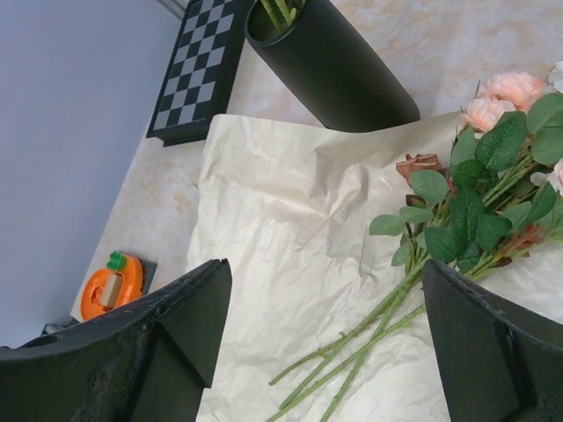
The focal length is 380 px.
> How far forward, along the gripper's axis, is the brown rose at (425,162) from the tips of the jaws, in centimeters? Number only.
21.7
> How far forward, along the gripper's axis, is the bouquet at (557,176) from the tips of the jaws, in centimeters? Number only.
13.7
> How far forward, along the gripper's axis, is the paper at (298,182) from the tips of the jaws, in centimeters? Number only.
24.2
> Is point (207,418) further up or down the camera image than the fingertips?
Down.
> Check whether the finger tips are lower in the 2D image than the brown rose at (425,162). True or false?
True.
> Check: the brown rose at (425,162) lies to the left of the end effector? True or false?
False.
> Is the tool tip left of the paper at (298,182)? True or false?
False.
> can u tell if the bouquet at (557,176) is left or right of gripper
right
